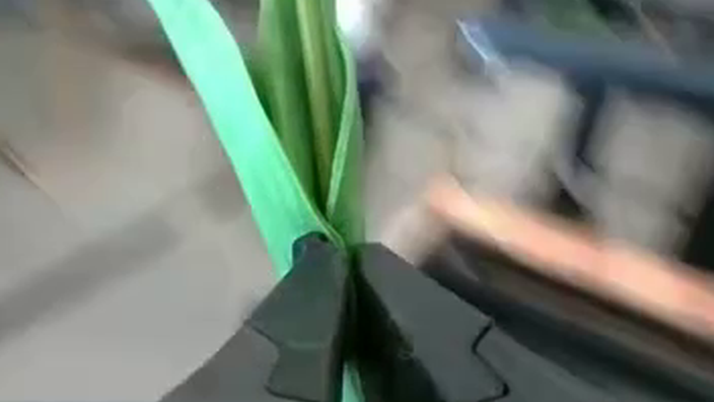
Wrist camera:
**Question:** How far are the point at <514, 161> and the point at <471, 283> from each other?
A) 3.19 m B) 1.03 m C) 2.19 m D) 1.50 m
**Answer:** C) 2.19 m

**Question:** Please give distance of the point at <49, 317> from the point at <386, 368>.
A) 3.20 m B) 1.72 m
**Answer:** B) 1.72 m

**Question:** Which sits closer to the camera, the point at <136, 124> or the point at <72, 305>, in this frame?
A) the point at <72, 305> B) the point at <136, 124>
**Answer:** A) the point at <72, 305>

**Question:** Has the point at <410, 394> got more than 0.036 m of space between it and the camera?
A) No B) Yes
**Answer:** B) Yes

**Question:** So how far away from us is the point at <514, 161> in this picture?
A) 9.53 m B) 5.06 m C) 2.68 m
**Answer:** C) 2.68 m

**Question:** What's the range from the camera to the point at <49, 317>?
A) 1.60 m B) 2.61 m C) 0.98 m
**Answer:** A) 1.60 m

